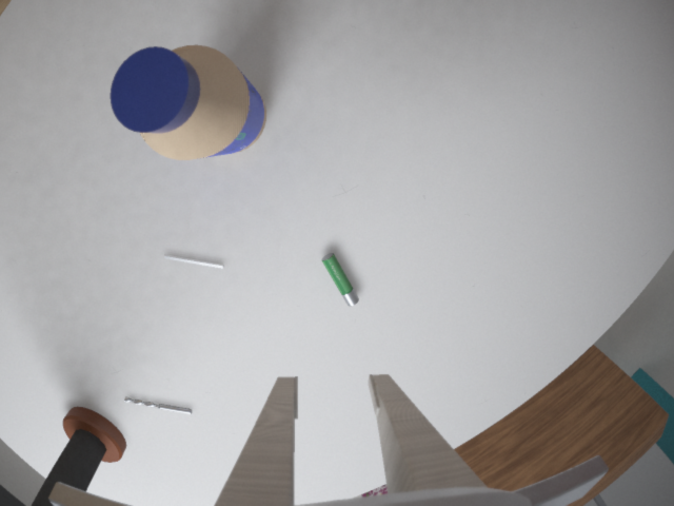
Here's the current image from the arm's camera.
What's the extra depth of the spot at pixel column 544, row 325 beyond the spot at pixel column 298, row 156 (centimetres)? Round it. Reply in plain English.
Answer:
Around 8 cm, I think.
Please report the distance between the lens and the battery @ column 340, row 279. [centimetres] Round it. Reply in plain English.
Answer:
It's about 24 cm away.
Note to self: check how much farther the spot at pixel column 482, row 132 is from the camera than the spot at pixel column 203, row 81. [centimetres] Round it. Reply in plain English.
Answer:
Just about 13 cm.
